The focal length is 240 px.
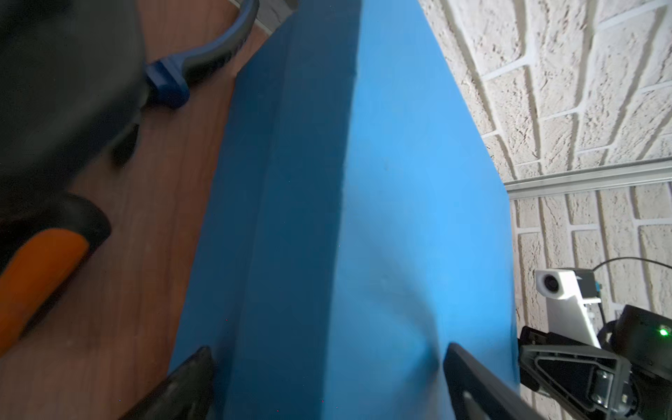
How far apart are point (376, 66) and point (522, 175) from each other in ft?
2.040

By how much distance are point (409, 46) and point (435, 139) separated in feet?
0.141

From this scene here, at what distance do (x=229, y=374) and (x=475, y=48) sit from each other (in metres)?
0.316

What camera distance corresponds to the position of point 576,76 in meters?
0.266

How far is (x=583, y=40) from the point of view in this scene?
227 mm

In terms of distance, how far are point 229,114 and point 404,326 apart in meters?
0.153

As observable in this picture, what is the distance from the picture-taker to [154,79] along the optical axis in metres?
0.118

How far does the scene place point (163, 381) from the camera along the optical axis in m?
0.073

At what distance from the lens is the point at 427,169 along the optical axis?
4.44 inches

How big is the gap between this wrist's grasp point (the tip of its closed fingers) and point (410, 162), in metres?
0.078

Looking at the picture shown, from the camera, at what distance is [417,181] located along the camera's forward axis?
10.3 cm

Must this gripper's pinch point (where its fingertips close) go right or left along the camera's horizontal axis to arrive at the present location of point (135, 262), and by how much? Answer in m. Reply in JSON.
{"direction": "left", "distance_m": 0.099}

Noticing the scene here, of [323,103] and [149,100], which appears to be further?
[149,100]

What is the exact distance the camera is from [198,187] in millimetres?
143

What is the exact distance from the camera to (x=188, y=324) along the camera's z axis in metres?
0.119

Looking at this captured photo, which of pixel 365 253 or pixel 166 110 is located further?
pixel 166 110

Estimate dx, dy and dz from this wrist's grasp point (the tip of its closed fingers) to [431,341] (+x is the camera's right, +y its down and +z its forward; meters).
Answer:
(0.043, 0.001, 0.006)

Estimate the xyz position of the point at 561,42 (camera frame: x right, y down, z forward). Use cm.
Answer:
(22.4, -15.6, 22.9)

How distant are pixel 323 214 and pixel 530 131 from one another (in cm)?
45.6

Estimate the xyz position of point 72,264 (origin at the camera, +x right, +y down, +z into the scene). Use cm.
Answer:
(-10.3, 1.9, 9.3)

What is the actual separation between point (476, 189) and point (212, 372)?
20.4cm

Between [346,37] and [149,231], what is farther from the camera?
[149,231]

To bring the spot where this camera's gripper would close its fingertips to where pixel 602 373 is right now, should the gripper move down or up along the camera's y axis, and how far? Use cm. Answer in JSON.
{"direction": "down", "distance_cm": 9.4}

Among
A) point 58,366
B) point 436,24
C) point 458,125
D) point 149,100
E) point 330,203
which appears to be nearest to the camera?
point 330,203

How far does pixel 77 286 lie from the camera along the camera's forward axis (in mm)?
104

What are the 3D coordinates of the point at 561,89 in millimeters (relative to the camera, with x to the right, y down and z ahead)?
(280, -143, 287)

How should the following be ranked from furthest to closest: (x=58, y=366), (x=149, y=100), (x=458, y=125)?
(x=458, y=125) → (x=149, y=100) → (x=58, y=366)
